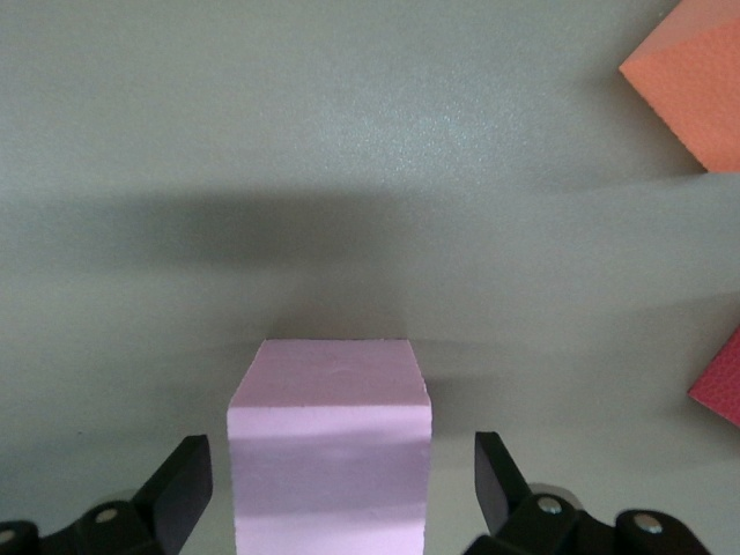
Looking from the camera, where would a wedge on the orange block at (685,68) stop it from drifting sideways into the pink block at (330,416), left or right?
Left
Which side of the photo, bottom or top, should a crop start from so that the pink block at (330,416) disappears before the orange block at (685,68)?
Bottom
Would pulling the orange block at (685,68) toward the pink block at (330,416) mean dragging it to the right in the image?
No
For a loop over y counting up from 0 in top-left-origin pixel coordinates, which is reached first, the pink block at (330,416) or the orange block at (685,68)?
The orange block
